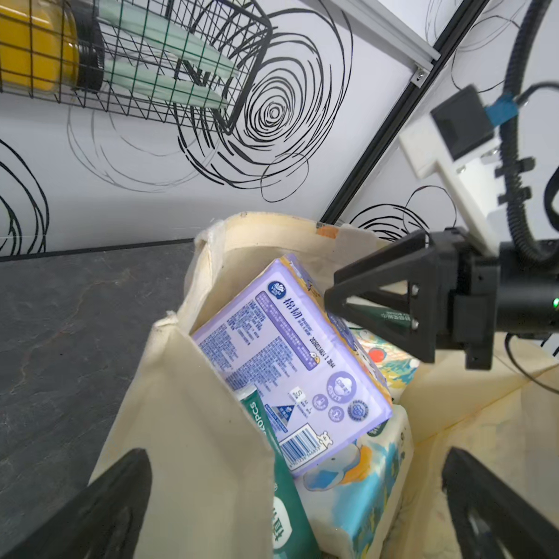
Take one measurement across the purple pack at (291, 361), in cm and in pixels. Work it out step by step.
Actual size ~ 13.0 cm
Edge pixels: (241, 293), (350, 442)
Apparent size = sqrt((350 - 241)**2 + (442 - 293)**2) = 185 px
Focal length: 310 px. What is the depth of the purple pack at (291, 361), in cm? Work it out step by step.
Depth = focal length * actual size / apparent size = 310 * 13.0 / 185 = 21.8 cm
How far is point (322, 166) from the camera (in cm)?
70.1
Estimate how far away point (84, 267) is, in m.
0.453
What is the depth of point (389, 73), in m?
0.599
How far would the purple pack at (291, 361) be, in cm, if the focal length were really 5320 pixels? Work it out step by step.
Depth = focal length * actual size / apparent size = 5320 * 13.0 / 185 = 373.8 cm
